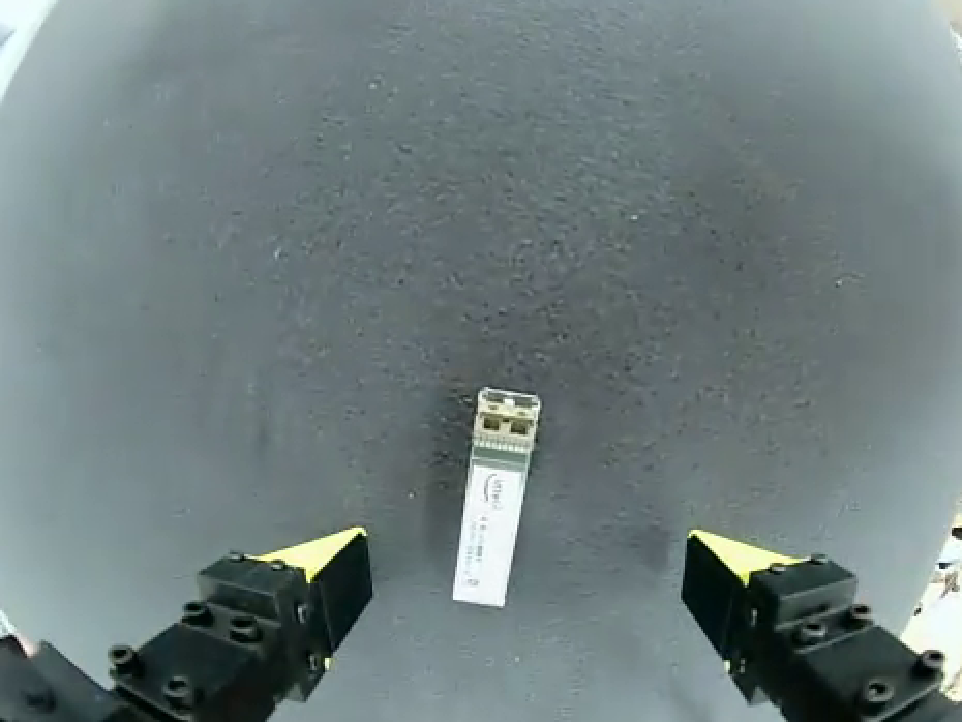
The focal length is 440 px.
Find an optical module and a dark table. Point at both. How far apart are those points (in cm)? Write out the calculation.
Optical module: pixel (499, 499), depth ~ 9.9 cm
Dark table: pixel (466, 121), depth ~ 10.0 cm
Gap in the image plane ~ 9.6 cm
Depth gap = 10.0 - 9.9 = 0.1 cm
Straight-line distance = sqrt(gap in the image plane**2 + depth gap**2) = sqrt(9.6**2 + 0.1**2) = 9.6 cm
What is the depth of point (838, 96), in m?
0.102
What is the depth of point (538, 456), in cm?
10.7
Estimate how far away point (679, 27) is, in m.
0.099
